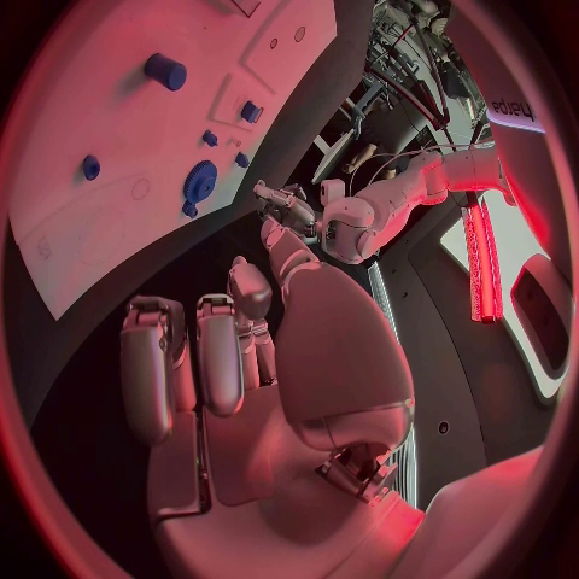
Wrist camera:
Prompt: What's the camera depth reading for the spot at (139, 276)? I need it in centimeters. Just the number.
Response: 21.7

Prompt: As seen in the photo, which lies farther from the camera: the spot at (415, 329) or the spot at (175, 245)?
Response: spot at (415, 329)

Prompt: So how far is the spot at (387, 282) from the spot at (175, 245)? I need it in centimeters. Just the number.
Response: 238.5

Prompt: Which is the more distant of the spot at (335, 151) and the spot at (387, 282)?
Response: spot at (387, 282)

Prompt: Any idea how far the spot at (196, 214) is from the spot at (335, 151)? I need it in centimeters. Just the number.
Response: 158.5

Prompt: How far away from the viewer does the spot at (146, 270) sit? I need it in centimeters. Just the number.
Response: 23.2

